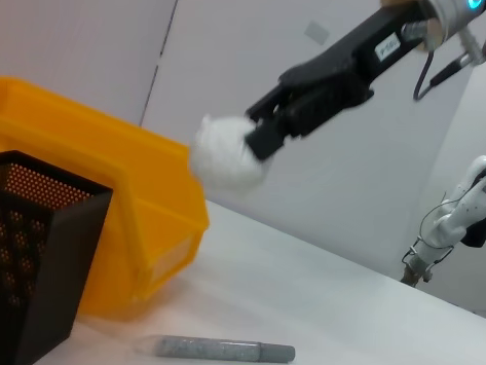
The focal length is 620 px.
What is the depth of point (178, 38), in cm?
86.8
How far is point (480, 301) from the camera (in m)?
2.570
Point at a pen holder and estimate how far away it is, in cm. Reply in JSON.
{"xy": [38, 214], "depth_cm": 34.2}
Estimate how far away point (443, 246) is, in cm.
204.6
